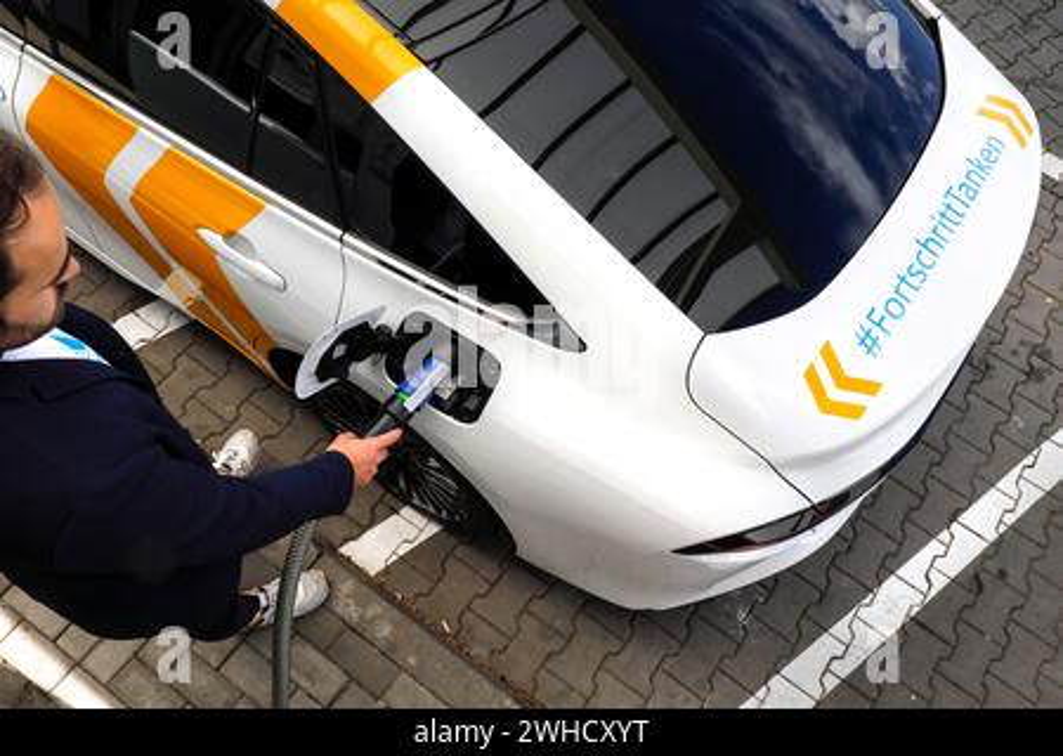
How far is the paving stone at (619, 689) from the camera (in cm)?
318.2
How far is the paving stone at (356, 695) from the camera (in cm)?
313.3
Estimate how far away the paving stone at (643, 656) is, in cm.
325.0
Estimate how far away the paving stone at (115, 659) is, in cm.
311.5
